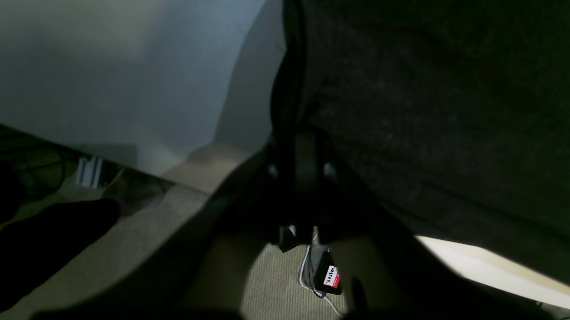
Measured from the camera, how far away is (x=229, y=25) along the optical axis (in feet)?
0.49

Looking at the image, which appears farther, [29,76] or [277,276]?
[277,276]

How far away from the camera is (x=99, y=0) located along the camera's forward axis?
14.8cm

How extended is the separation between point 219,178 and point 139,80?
71mm

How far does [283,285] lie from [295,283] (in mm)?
43

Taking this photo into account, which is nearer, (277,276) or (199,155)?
(199,155)

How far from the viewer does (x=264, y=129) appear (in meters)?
0.16

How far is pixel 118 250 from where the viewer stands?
949mm

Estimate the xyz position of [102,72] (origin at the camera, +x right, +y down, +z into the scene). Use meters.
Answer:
(-0.101, -0.048, 0.154)

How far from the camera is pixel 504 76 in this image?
144 mm

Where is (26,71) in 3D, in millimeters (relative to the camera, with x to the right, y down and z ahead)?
(-143, -49, 154)

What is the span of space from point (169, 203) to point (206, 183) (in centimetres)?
84.6

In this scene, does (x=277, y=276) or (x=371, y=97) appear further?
(x=277, y=276)

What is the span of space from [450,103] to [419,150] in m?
0.03

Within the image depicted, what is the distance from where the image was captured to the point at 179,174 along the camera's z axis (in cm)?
16.2

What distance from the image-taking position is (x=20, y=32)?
0.495 ft

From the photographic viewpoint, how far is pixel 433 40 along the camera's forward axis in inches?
5.48

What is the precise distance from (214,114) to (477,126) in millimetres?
151

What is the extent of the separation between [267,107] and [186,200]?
0.85m

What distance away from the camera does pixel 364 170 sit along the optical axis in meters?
0.15

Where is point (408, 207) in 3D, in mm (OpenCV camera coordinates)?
(72, 28, 156)
